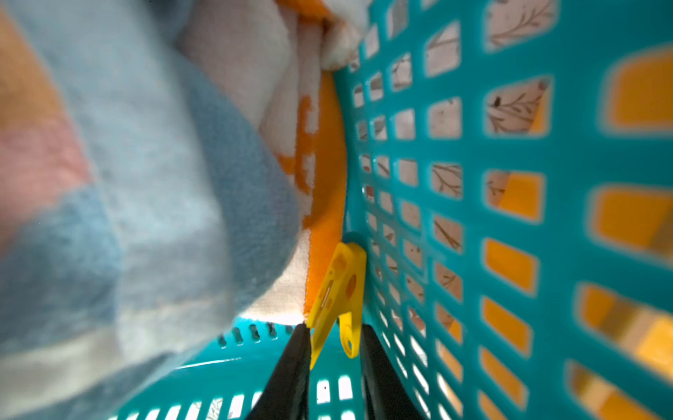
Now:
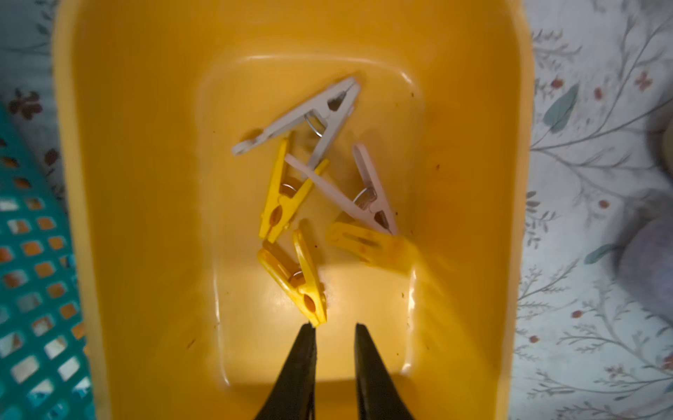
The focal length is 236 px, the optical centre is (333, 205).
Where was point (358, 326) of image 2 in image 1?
moved
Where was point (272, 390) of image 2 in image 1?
on the gripper
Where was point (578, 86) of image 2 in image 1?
out of view
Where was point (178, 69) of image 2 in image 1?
out of view
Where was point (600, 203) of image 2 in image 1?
out of view
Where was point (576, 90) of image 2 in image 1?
out of view
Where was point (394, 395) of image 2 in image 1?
on the gripper
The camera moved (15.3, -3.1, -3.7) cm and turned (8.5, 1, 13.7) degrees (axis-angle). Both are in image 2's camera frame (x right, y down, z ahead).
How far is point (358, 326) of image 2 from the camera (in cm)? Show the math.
In image 1: it moved, so can't triangulate
Depth by eye ~ 9.7 cm
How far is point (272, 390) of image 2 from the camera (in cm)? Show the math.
In image 1: it moves with the camera, so can't triangulate
Depth by eye ~ 6.3 cm
